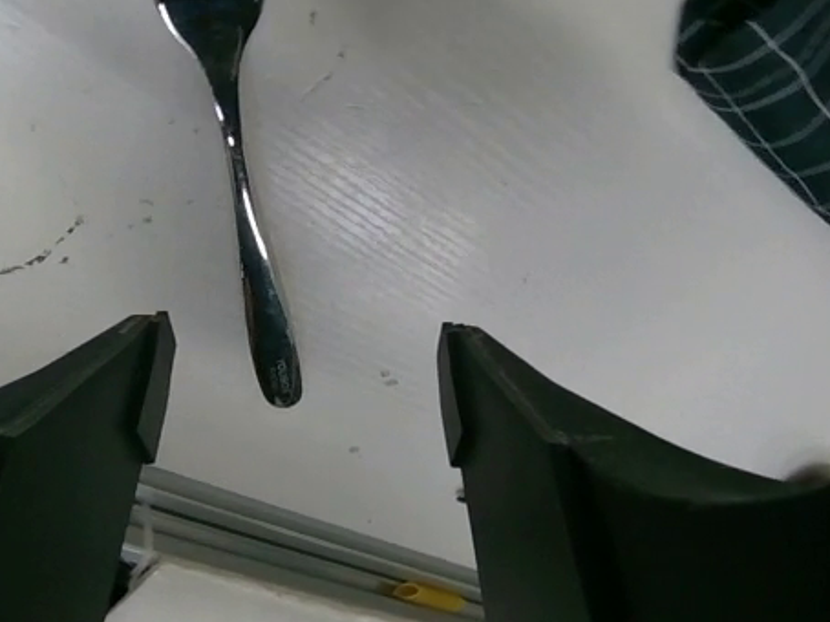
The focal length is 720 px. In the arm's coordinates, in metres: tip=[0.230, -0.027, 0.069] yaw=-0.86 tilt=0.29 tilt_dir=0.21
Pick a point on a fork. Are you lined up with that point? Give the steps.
Fork: pixel (229, 121)
Where the gripper would land: (277, 185)
Error right in the image: about -0.012 m
Error up in the image: about 0.022 m
Image right, in the arm's axes = (cos(yaw), sin(yaw)) = (cos(-0.86), sin(-0.86)) = (0.652, -0.758)
Image up, in the arm's axes = (-sin(yaw), cos(yaw)) = (0.758, 0.652)
Move = error right * image right + error up * image up = -0.012 * (0.652, -0.758) + 0.022 * (0.758, 0.652) = (0.009, 0.023) m
New position = tip + move = (0.230, -0.027) + (0.009, 0.023) = (0.239, -0.004) m
Length of the move = sqrt(0.009^2 + 0.023^2) = 0.025 m
Lined up (within 0.02 m)? 0.025 >= 0.02, so no
